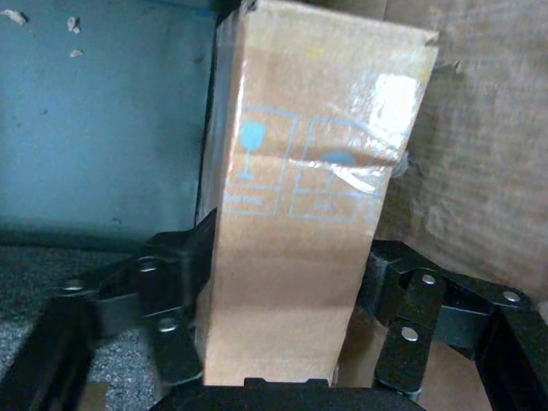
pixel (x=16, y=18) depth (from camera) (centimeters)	22.3
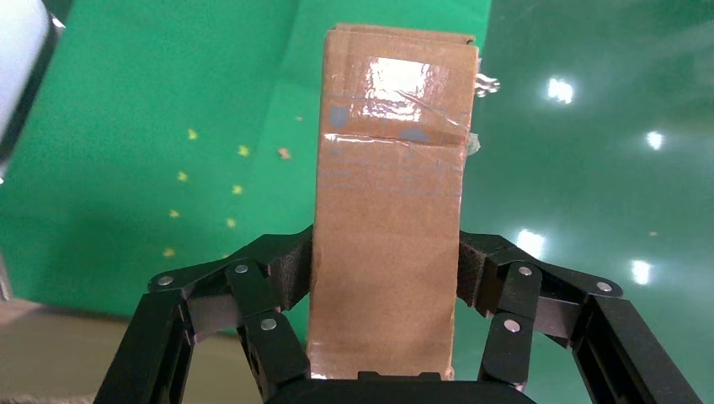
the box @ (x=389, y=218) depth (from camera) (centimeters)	12.7
